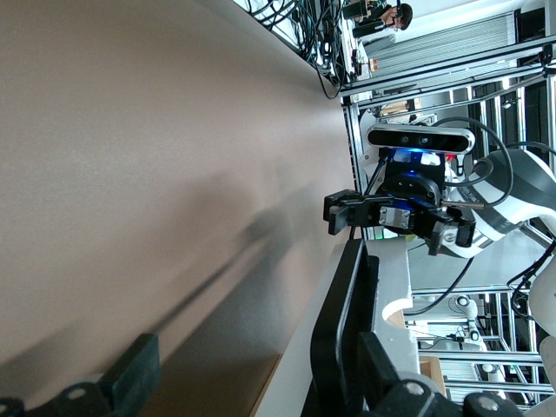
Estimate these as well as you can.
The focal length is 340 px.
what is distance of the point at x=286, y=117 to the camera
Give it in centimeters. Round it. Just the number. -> 65
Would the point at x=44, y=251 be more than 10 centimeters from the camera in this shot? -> yes
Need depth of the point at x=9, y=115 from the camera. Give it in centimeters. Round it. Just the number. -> 18
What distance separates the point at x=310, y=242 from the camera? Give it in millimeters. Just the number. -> 710
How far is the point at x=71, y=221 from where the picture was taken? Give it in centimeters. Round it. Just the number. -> 21
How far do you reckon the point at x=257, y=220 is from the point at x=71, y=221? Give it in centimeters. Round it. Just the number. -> 28
